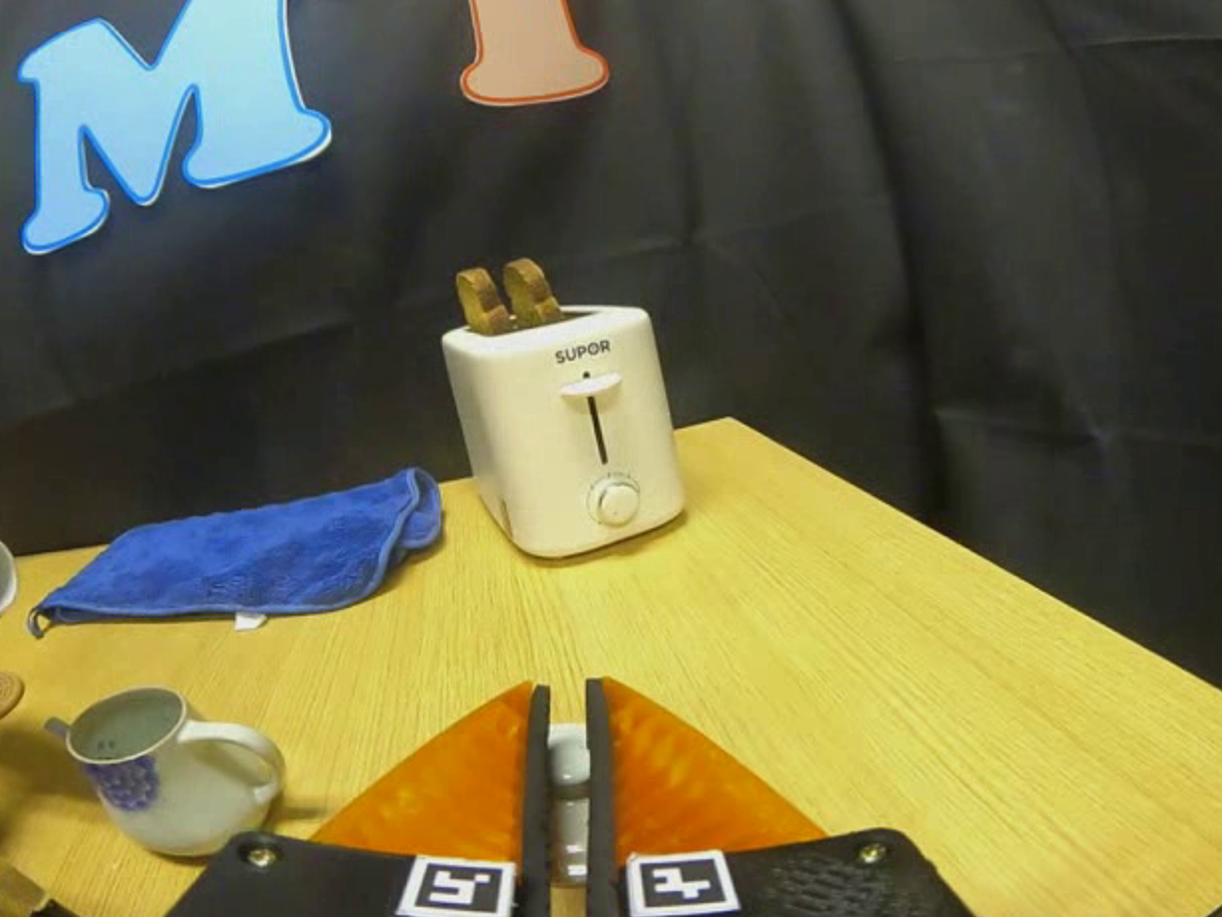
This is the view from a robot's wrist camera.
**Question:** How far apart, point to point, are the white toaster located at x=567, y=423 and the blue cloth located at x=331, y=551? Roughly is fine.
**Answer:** 20 centimeters

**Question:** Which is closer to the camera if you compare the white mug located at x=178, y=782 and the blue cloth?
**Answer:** the white mug

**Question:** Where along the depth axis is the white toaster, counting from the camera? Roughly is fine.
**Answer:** 40 centimeters

